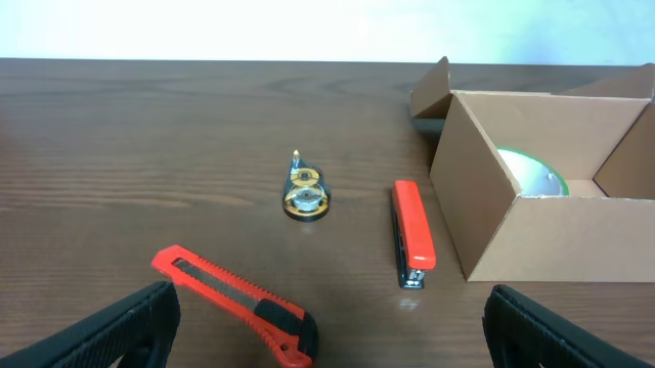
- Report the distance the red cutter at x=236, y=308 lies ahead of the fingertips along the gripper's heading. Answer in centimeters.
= 9.9
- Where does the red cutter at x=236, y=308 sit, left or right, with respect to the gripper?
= left
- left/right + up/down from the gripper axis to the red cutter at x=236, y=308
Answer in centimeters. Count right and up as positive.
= [-6.5, -10.8]
